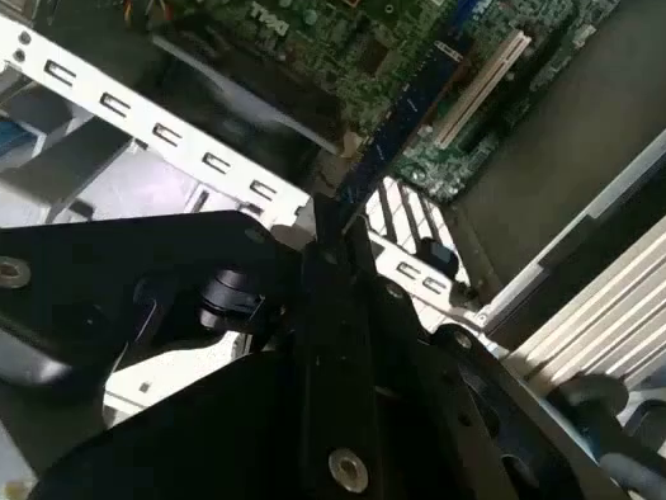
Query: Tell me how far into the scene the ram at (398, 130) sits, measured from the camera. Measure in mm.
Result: 141 millimeters
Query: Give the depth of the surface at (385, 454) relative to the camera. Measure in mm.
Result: 76 millimeters
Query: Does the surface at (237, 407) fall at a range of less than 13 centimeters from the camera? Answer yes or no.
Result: yes
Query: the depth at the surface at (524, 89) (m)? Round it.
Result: 0.38 meters
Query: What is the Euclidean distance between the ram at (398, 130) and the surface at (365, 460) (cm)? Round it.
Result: 10 centimeters
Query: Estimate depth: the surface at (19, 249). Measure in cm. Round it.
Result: 8 centimeters
